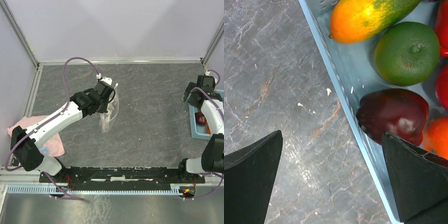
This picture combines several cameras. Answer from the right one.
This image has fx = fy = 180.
- the light-blue basket at column 343, row 65 lateral offset from the jaws (millimetres): right by 16
- the orange-yellow mango at column 368, row 16 horizontal offset from tool tip (millimetres): right by 40
- end effector tip to the green fruit at column 408, row 52 distance (millimetres): 132
- the light-blue basket at column 343, row 65 offset from the jaw tips along pointing direction (millimetres): 136
